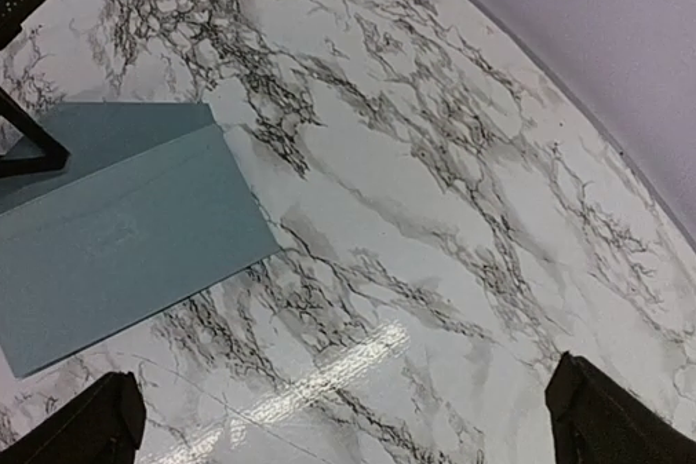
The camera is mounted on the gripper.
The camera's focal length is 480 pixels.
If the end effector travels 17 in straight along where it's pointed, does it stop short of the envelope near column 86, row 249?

no

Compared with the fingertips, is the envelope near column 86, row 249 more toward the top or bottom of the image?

top

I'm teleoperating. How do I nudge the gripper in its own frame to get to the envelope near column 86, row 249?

6.9 in to the left, 4.0 in down and 7.3 in forward

